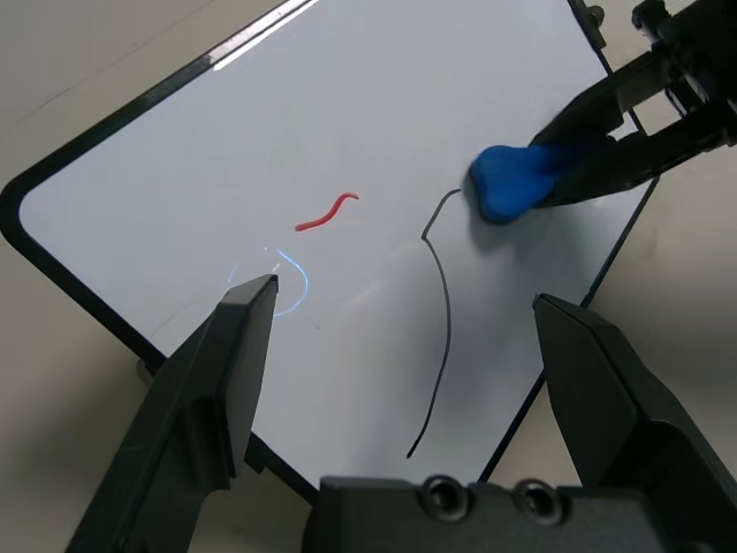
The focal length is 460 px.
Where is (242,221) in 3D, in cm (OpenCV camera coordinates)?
(-4.4, -2.0, 16.1)

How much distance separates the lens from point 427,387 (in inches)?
7.81

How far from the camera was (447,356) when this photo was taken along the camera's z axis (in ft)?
0.68

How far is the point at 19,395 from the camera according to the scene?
239 mm

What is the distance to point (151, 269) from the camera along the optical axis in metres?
0.14

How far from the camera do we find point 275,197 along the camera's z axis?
0.17m

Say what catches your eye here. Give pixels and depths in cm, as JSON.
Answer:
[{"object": "faint light-blue curl", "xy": [295, 269], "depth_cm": 17.0}, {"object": "small red squiggle", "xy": [331, 212], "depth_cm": 18.1}]

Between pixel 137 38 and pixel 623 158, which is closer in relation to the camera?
pixel 623 158

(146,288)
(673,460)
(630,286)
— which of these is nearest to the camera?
(673,460)

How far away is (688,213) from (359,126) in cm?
31.3

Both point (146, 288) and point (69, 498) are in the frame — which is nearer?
point (146, 288)

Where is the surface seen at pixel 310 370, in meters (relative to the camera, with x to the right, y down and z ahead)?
(-0.021, 0.034, 0.169)

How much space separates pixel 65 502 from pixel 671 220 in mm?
439

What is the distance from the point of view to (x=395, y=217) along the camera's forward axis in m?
0.20

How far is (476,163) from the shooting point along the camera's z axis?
0.22 m

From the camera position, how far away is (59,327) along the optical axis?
25.7cm

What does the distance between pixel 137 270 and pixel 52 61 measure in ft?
0.93

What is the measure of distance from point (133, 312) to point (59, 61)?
29.0 cm
